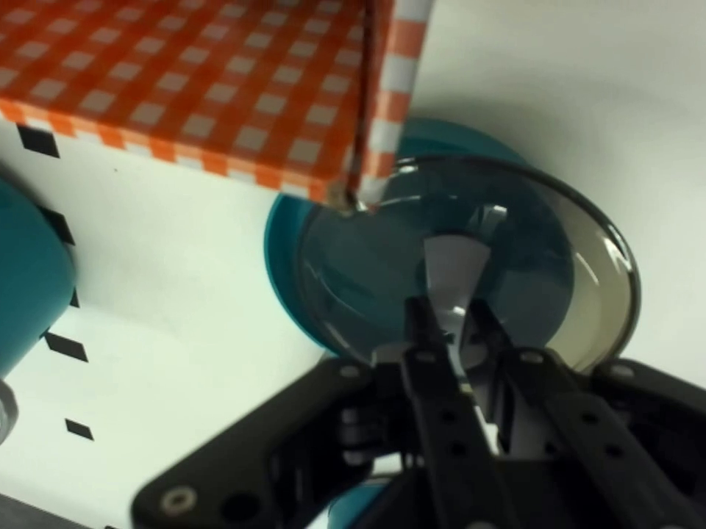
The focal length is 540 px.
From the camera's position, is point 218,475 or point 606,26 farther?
point 606,26

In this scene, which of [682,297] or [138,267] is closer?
[682,297]

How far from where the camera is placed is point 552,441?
0.098 meters

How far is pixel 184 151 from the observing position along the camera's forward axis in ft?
0.357

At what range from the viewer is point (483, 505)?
0.246 feet

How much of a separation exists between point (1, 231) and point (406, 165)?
19.3 centimetres

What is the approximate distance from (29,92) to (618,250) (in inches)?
6.19

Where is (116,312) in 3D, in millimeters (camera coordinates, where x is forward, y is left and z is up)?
(307, 135, -28)

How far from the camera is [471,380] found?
0.153 meters

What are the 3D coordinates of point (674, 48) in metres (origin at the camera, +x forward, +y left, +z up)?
(0.158, -0.093, 0.063)

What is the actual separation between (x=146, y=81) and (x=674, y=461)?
0.447ft

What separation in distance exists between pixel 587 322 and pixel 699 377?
0.295 ft

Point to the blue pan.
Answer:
(284, 254)

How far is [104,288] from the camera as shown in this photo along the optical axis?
296 millimetres

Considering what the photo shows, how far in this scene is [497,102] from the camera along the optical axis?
181 mm

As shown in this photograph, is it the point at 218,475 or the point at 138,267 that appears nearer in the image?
the point at 218,475

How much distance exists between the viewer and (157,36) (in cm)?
12.9

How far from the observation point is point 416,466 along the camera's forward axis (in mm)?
93

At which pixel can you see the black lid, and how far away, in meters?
(532,243), 0.167 meters
